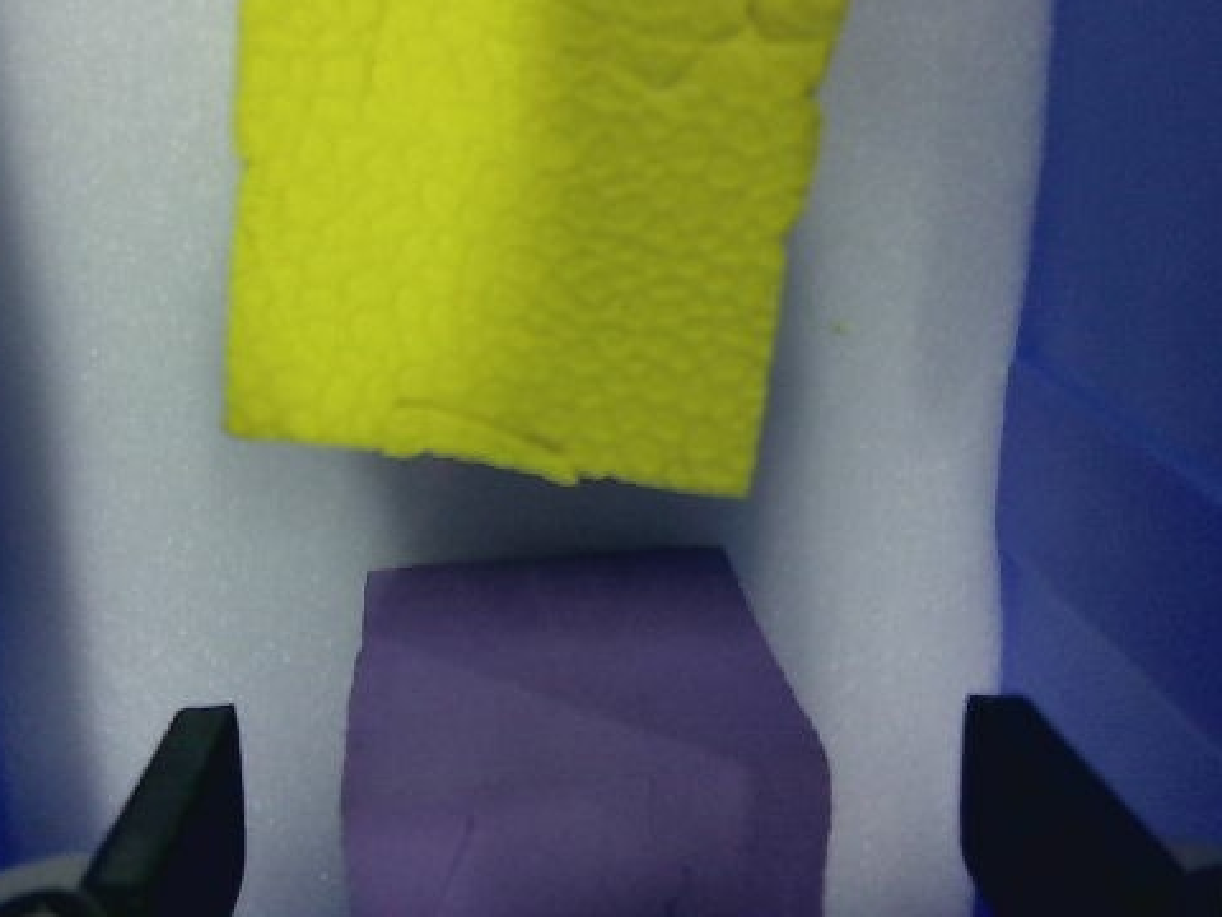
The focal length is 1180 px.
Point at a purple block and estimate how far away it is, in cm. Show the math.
Position in the image: (574, 704)
Endpoints: (347, 733), (815, 733)
Span in pixels = 815 - 347 = 468 px
Physical span ≈ 5.8 cm
Distance = focal length * physical span / span in pixels = 1180 * 5.8 / 468 = 14.6 cm
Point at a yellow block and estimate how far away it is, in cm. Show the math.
Position in the image: (535, 202)
Endpoints: (235, 135), (801, 212)
Span in pixels = sqrt((801 - 235)^2 + (212 - 135)^2) = 571 px
Physical span ≈ 5.6 cm
Distance = focal length * physical span / span in pixels = 1180 * 5.6 / 571 = 11.6 cm
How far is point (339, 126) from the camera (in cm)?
11.5
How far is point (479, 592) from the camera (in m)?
0.182
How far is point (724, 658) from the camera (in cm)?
16.0
